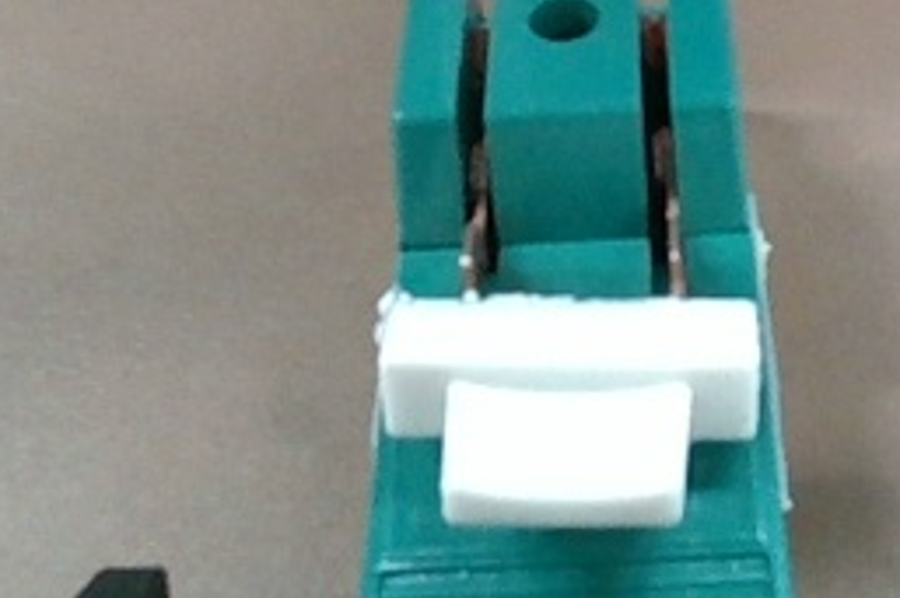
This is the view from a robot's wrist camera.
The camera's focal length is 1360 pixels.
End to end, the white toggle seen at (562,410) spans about 0.9 inches.
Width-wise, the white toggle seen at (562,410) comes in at 0.5 inches.
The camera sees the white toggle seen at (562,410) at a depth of 5.3 inches.
